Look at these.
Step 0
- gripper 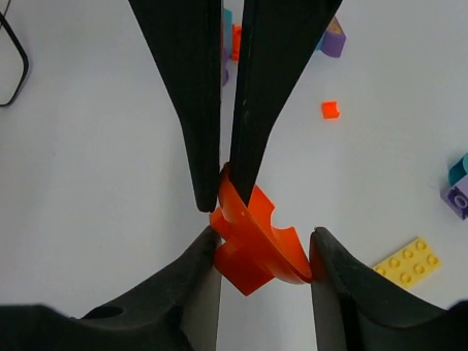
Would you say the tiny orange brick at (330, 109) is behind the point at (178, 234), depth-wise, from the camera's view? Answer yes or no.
Yes
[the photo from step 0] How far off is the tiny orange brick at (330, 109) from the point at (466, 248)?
0.193m
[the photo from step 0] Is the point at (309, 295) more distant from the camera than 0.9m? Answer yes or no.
No
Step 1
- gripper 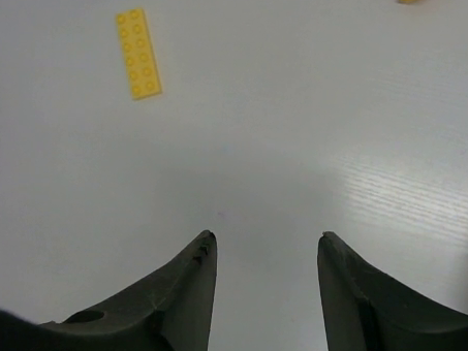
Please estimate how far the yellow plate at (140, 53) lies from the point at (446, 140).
0.327m
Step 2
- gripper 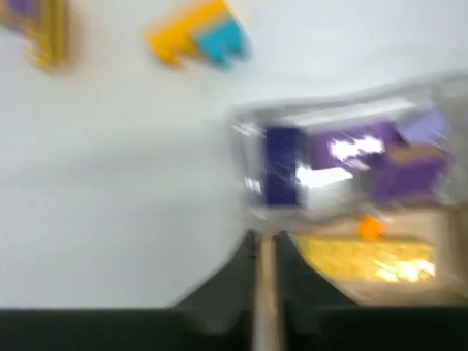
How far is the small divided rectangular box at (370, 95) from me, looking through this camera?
0.309m
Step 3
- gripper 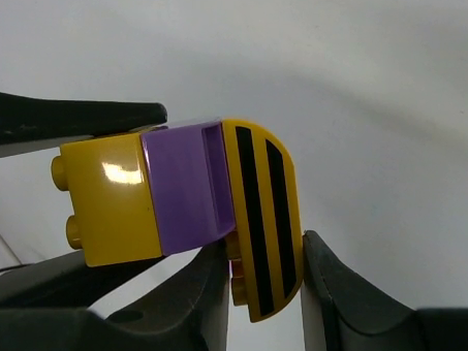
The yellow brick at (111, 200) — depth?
0.101m
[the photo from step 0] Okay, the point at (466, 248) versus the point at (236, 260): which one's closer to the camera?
The point at (236, 260)
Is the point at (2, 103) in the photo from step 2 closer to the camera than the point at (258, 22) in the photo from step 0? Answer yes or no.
No
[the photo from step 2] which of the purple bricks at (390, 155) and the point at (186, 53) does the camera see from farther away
The point at (186, 53)
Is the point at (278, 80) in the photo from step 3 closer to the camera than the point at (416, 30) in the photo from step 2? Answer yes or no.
Yes
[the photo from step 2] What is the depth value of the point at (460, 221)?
0.290m
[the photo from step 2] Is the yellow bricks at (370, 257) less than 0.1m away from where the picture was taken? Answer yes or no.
No
